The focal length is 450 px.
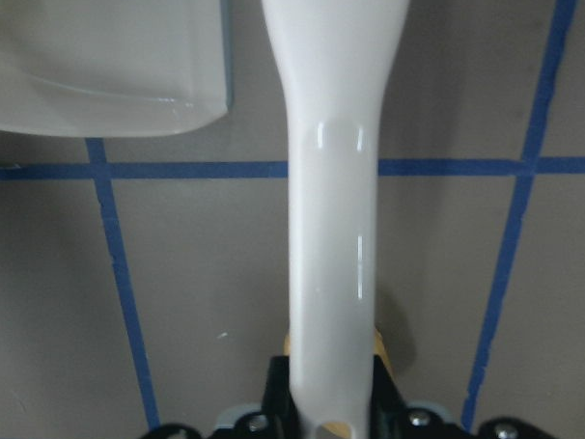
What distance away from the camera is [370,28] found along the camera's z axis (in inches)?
4.56

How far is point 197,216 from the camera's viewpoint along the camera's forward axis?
0.876ft

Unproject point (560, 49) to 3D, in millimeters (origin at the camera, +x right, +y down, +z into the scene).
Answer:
(132, -84, 220)

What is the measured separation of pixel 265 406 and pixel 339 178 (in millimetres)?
65

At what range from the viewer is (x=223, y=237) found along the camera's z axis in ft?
0.90

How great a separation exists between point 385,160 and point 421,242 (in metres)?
0.06

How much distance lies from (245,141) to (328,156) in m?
0.13

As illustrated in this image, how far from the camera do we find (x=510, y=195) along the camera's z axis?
0.26m

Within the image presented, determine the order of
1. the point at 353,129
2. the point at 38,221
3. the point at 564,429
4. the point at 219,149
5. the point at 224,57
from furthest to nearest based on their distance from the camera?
the point at 564,429, the point at 38,221, the point at 219,149, the point at 224,57, the point at 353,129

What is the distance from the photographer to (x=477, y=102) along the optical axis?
0.764 ft

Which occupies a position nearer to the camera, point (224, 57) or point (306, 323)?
point (306, 323)

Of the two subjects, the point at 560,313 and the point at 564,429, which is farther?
the point at 564,429

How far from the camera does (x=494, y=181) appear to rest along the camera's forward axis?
25.1 cm

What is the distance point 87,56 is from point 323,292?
185mm

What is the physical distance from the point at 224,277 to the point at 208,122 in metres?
0.10

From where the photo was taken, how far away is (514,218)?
26.1cm

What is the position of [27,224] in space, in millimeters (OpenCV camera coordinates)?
(-162, 3, 273)

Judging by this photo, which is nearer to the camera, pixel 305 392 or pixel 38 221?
pixel 305 392

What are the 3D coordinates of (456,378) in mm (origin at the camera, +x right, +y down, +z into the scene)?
(116, 113, 317)

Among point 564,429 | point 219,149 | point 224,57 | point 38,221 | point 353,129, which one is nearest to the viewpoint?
point 353,129

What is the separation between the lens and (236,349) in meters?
0.31

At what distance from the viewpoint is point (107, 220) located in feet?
0.89

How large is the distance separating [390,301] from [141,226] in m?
0.16
